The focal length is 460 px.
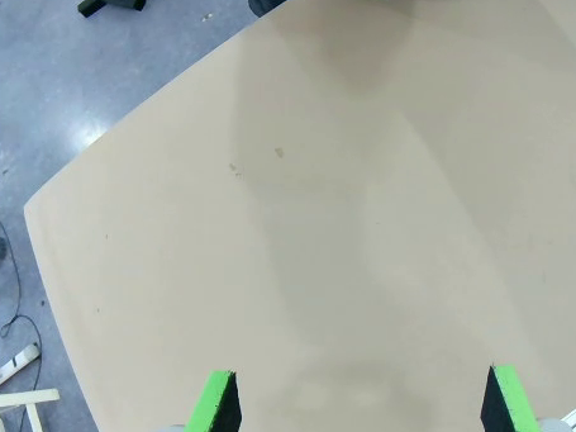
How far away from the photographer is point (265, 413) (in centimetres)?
44.8

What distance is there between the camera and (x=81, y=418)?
1.48 metres

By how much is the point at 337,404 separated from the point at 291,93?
0.35m

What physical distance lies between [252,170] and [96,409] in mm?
359

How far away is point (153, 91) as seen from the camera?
167.5 centimetres

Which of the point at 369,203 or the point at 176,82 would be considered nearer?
the point at 369,203

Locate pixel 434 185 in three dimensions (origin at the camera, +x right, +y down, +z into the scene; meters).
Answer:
(0.150, -0.032, 0.452)

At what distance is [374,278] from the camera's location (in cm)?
44.9

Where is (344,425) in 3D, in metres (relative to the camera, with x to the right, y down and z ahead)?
(0.057, 0.208, 0.422)

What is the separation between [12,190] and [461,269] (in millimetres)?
1997

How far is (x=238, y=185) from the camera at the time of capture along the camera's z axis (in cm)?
51.7

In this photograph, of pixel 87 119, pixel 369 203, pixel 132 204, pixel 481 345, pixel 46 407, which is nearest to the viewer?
pixel 481 345

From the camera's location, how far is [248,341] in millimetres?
472

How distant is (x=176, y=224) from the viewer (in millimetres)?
529

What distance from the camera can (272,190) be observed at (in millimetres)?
504

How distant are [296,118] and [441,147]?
6.52 inches

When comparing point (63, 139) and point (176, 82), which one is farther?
point (63, 139)

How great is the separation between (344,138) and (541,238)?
23.3cm

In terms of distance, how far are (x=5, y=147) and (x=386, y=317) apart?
210.6 centimetres

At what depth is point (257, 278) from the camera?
48.6 cm

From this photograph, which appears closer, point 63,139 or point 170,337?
point 170,337

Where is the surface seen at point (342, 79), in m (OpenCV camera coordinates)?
(0.063, -0.158, 0.511)

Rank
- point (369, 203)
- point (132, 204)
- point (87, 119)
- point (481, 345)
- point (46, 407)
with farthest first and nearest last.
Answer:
point (87, 119) → point (46, 407) → point (132, 204) → point (369, 203) → point (481, 345)
